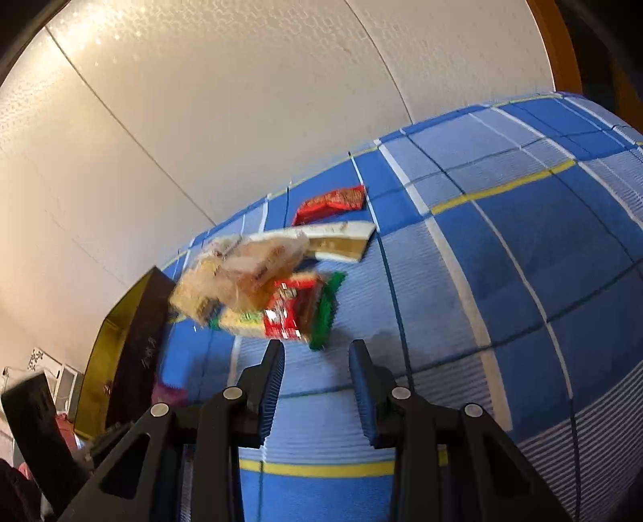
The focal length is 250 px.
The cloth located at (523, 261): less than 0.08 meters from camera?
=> Nope
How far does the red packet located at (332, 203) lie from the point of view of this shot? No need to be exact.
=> 0.22 meters
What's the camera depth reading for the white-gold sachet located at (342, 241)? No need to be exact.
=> 0.19 meters
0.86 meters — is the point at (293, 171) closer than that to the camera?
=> Yep
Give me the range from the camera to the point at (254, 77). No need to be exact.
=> 0.25 meters
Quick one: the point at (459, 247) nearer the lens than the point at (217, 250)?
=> Yep
